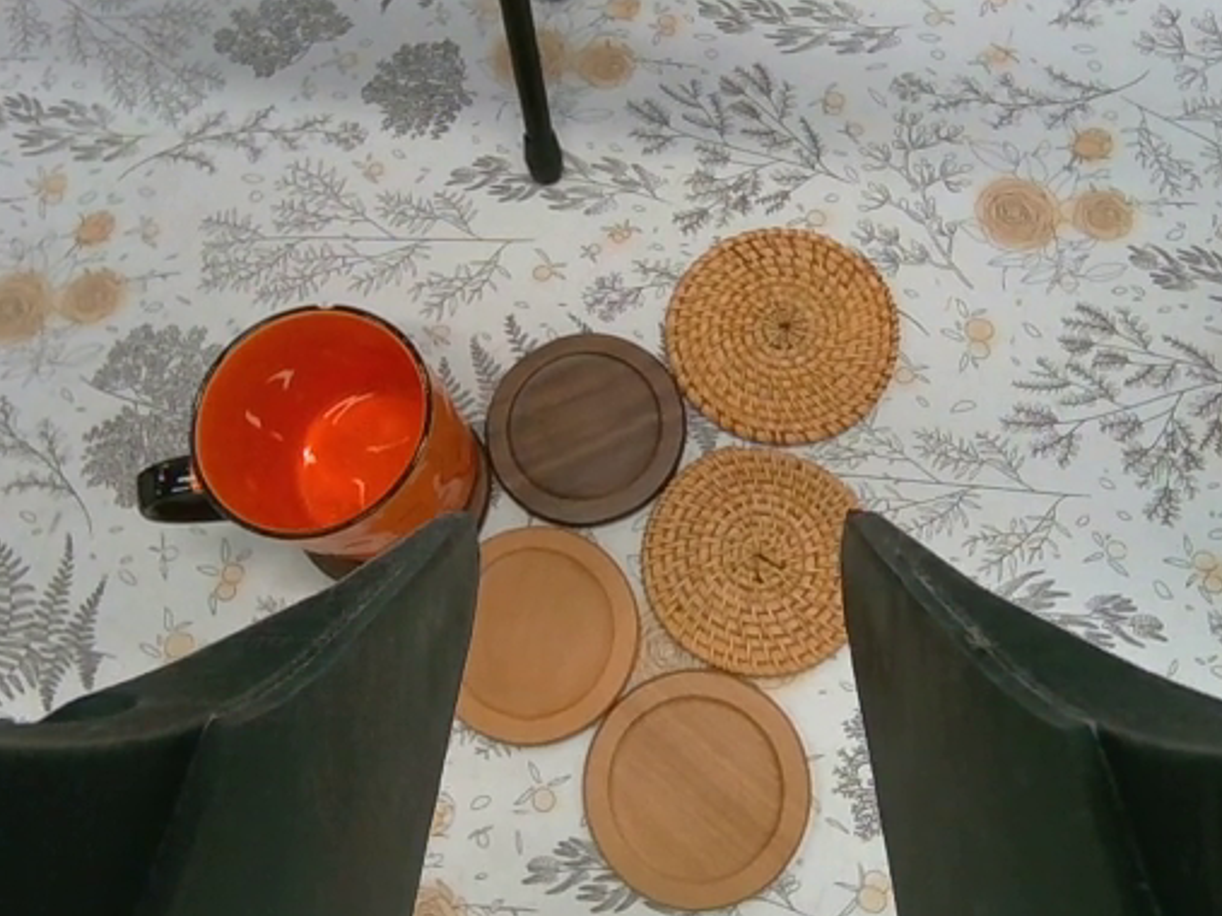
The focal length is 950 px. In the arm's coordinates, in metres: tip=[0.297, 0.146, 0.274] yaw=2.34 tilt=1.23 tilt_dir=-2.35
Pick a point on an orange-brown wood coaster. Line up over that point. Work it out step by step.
Orange-brown wood coaster: at (743, 536)
Going straight down, the gripper lands at: (703, 677)
Error right in the image: about 0.017 m
Error up in the image: about 0.058 m
Image right, in the arm's axes = (cos(yaw), sin(yaw)) = (cos(2.34), sin(2.34)) = (-0.696, 0.718)
Image up, in the arm's axes = (-sin(yaw), cos(yaw)) = (-0.718, -0.696)
Move = error right * image right + error up * image up = 0.017 * (-0.696, 0.718) + 0.058 * (-0.718, -0.696) = (-0.053, -0.028) m
New position = tip + move = (0.297, 0.146) + (-0.053, -0.028) = (0.244, 0.118) m
Distance to move = sqrt((-0.053)^2 + (-0.028)^2) = 0.060 m
Lined up to begin with (within 0.02 m)? 0.060 >= 0.02, so no
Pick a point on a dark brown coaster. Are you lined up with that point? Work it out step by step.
Dark brown coaster: at (586, 415)
Going straight down, the gripper lands at: (703, 677)
Error right in the image: about -0.051 m
Error up in the image: about 0.114 m
Image right, in the arm's axes = (cos(yaw), sin(yaw)) = (cos(2.34), sin(2.34)) = (-0.696, 0.718)
Image up, in the arm's axes = (-sin(yaw), cos(yaw)) = (-0.718, -0.696)
Move = error right * image right + error up * image up = -0.051 * (-0.696, 0.718) + 0.114 * (-0.718, -0.696) = (-0.046, -0.116) m
New position = tip + move = (0.297, 0.146) + (-0.046, -0.116) = (0.251, 0.030) m
Distance to move = sqrt((-0.046)^2 + (-0.116)^2) = 0.125 m
Lined up (within 0.02 m)? 0.125 >= 0.02, so no
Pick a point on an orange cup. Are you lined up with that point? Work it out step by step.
Orange cup: at (331, 439)
Going straight down, the gripper lands at: (703, 677)
Error right in the image: about -0.160 m
Error up in the image: about 0.098 m
Image right, in the arm's axes = (cos(yaw), sin(yaw)) = (cos(2.34), sin(2.34)) = (-0.696, 0.718)
Image up, in the arm's axes = (-sin(yaw), cos(yaw)) = (-0.718, -0.696)
Move = error right * image right + error up * image up = -0.160 * (-0.696, 0.718) + 0.098 * (-0.718, -0.696) = (0.041, -0.183) m
New position = tip + move = (0.297, 0.146) + (0.041, -0.183) = (0.338, -0.037) m
Distance to move = sqrt(0.041^2 + (-0.183)^2) = 0.188 m
Lined up (within 0.02 m)? 0.188 >= 0.02, so no
